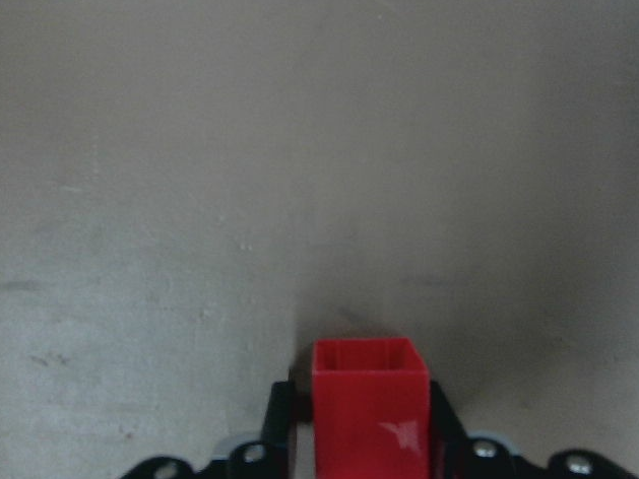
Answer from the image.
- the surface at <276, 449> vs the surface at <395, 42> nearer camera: surface at <276, 449>
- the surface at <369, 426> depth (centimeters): 12.7
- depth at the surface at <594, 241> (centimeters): 15.4
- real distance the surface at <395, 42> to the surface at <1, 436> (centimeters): 18.8
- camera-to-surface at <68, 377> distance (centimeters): 16.0
